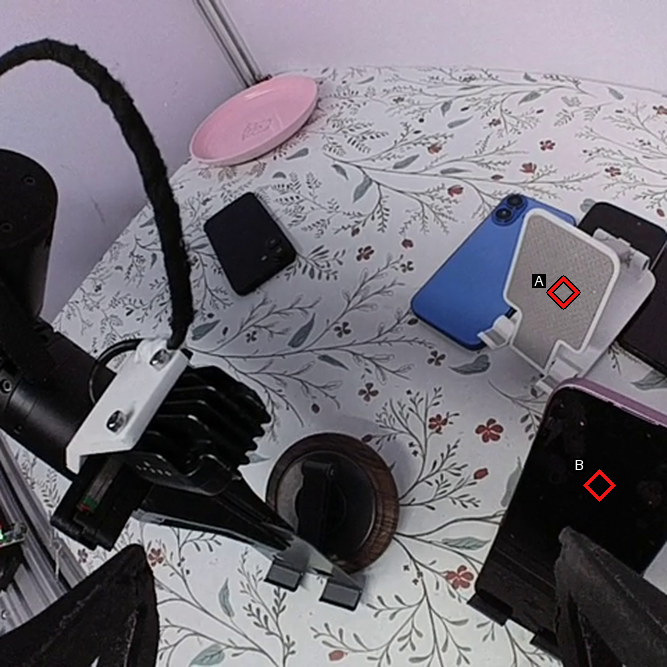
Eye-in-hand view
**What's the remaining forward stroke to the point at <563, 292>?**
Close to 17.1 cm.

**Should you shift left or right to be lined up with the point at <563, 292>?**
Right.

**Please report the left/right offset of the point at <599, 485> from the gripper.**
Just about 9.8 cm to the right.

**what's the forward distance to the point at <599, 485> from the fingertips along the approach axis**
The point at <599, 485>: 5.9 cm.

